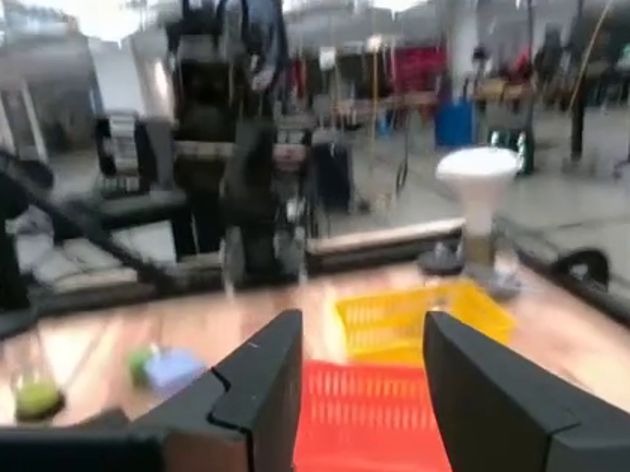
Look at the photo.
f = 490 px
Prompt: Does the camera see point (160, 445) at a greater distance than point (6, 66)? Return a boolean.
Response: False

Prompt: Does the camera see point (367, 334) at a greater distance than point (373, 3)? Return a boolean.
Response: False

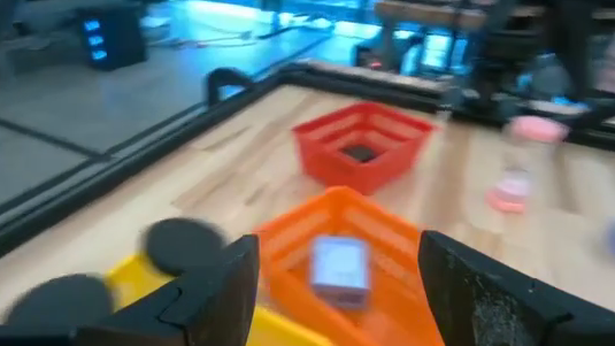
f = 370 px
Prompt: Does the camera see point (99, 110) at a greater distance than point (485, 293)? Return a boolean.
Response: True

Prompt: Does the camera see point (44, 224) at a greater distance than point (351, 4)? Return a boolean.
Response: False

